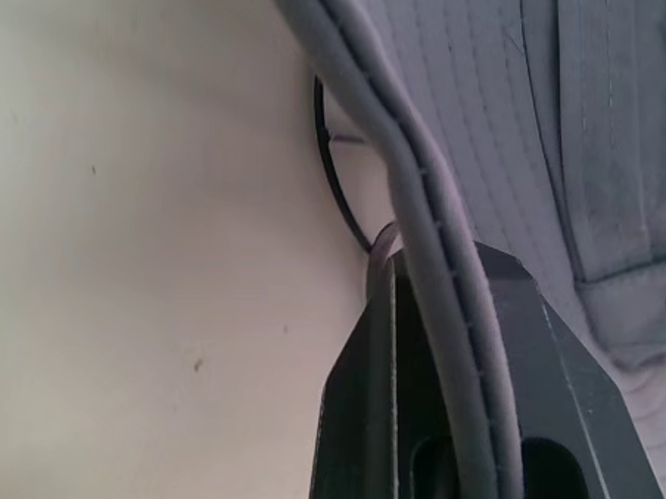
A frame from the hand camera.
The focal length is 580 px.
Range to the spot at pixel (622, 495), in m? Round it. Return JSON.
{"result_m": 0.06}
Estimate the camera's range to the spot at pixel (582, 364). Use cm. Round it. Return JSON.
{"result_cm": 7}
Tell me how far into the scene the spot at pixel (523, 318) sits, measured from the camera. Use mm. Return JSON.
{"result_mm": 68}
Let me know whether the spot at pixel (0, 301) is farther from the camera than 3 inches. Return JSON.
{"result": true}
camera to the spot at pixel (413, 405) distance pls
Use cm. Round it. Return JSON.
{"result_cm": 6}
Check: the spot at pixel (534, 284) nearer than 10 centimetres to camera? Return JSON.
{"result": true}
